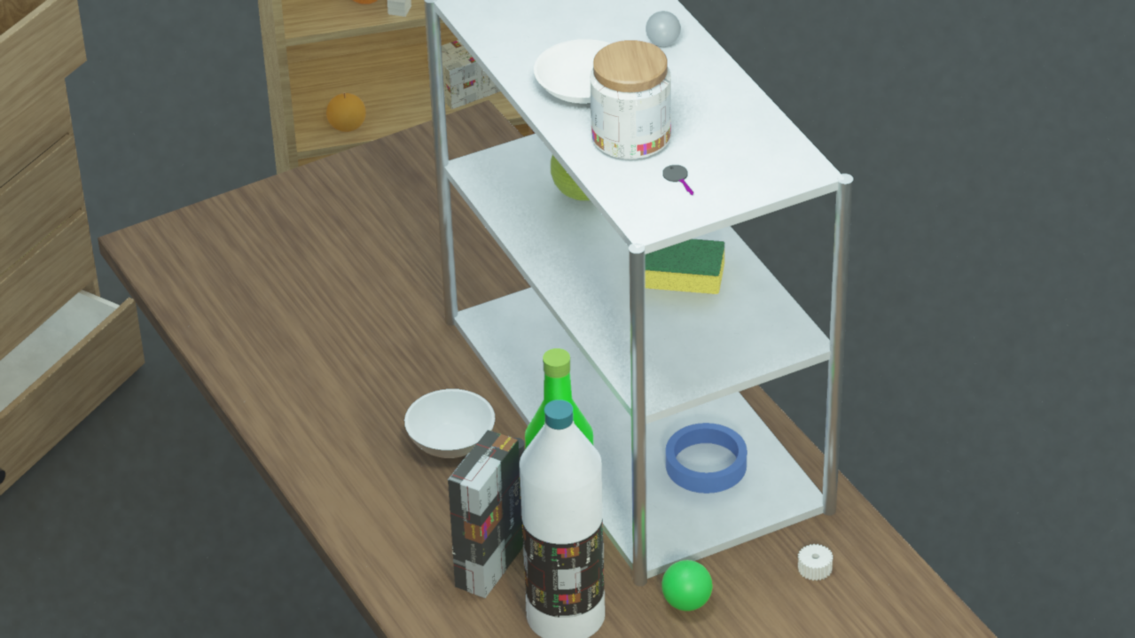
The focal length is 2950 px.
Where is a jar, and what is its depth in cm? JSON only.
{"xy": [630, 99], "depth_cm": 309.9}
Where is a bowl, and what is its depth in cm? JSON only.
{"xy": [449, 422], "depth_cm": 356.3}
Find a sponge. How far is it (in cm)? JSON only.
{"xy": [686, 267], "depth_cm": 334.0}
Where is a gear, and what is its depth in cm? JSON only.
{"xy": [815, 562], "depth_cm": 334.9}
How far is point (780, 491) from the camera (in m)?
3.449
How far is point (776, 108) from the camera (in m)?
3.221
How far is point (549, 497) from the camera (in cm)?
314.7
